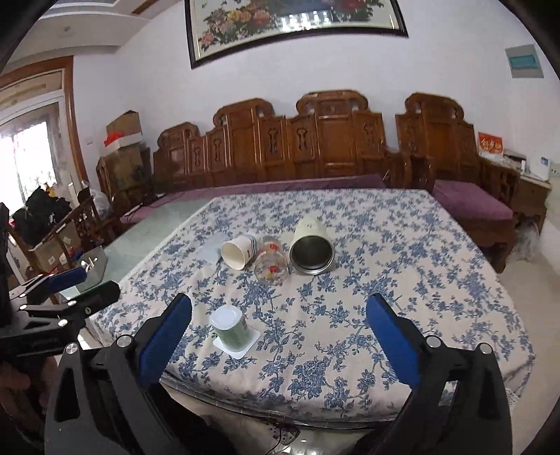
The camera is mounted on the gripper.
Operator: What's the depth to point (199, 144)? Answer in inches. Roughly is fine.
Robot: Approx. 68 in
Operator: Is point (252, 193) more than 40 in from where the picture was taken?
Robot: Yes
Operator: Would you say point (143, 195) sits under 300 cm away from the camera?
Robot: Yes
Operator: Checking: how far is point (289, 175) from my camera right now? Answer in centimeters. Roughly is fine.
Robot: Approx. 156 cm
